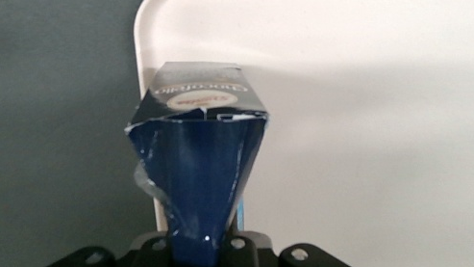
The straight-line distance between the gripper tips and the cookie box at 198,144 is 6.6 centimeters.
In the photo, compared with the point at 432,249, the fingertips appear higher.
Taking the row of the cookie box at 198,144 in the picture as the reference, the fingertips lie below it.
